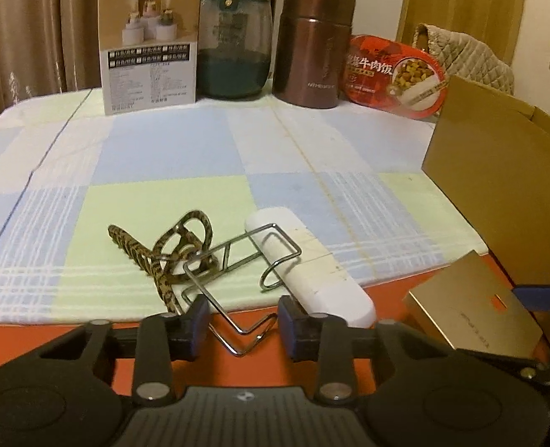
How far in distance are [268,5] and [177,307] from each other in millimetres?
429

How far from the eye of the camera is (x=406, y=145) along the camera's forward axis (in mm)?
406

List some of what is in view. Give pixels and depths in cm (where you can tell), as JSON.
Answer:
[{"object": "white power strip", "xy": [320, 278], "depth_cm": 19.0}, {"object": "checked cloth", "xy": [153, 161], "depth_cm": 28.8}, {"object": "wire rack", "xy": [241, 270]}]

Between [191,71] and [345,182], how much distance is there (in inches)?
10.10

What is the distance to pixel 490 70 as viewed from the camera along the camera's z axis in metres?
0.594

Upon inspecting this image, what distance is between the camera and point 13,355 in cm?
12.4

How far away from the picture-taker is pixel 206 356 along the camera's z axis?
0.157m

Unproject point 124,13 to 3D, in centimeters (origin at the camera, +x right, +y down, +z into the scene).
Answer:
(-17.4, -25.5, 28.2)

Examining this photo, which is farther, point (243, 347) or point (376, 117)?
point (376, 117)

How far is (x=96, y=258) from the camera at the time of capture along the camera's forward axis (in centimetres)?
18.9

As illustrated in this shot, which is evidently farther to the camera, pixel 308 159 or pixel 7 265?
pixel 308 159

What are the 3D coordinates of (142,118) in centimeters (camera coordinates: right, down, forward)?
(-16.5, -13.5, 35.8)

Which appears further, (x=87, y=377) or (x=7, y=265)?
(x=7, y=265)

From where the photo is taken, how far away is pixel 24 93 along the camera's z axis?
0.935 m

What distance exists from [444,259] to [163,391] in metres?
0.250

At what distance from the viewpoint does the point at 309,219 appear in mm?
254

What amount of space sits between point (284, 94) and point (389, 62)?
0.202 m

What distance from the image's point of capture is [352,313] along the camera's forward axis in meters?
0.174
